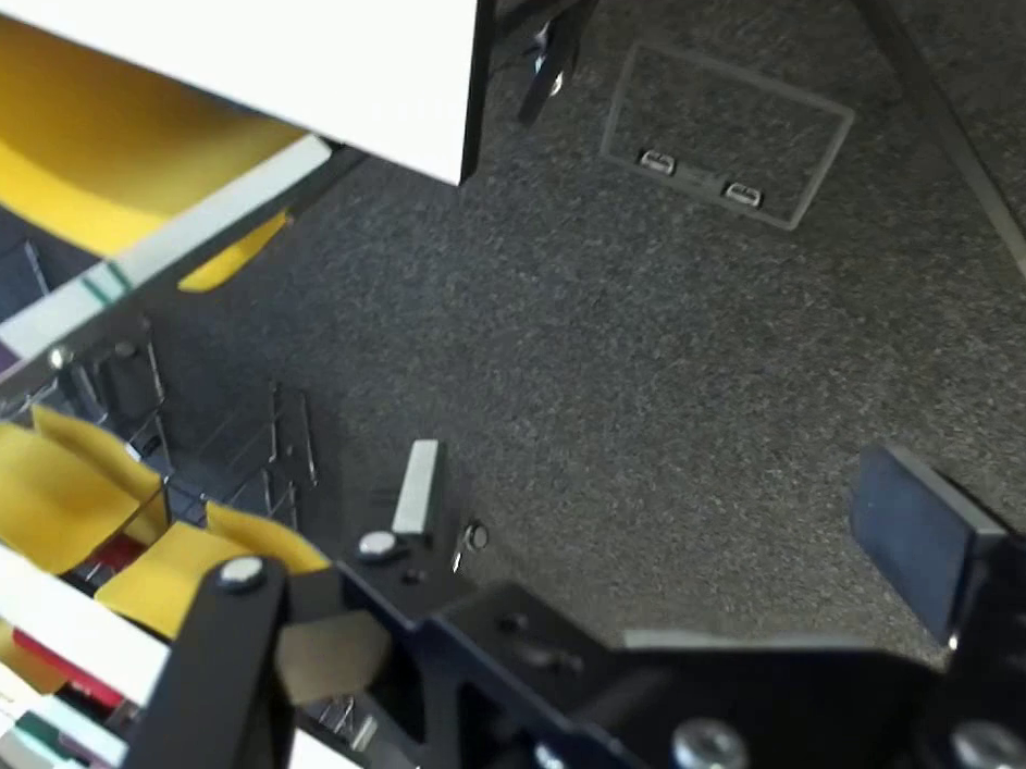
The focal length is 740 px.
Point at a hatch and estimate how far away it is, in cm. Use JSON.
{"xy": [726, 133], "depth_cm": 115.6}
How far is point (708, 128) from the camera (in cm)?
116.3
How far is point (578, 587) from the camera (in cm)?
215.1
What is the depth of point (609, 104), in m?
1.212
